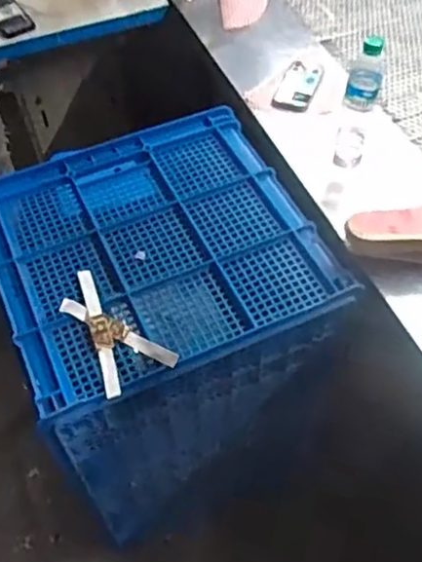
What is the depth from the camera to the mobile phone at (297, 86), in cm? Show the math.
Edges: (309, 63), (287, 110)
Real size parallel to the image plane: about 11.1 cm
Size in pixels = sqrt((309 - 287)^2 + (110 - 63)^2) = 52 px
Focal length: about 610 px
Depth = focal length * real size / size in pixels = 610 * 11.1 / 52 = 130.2 cm
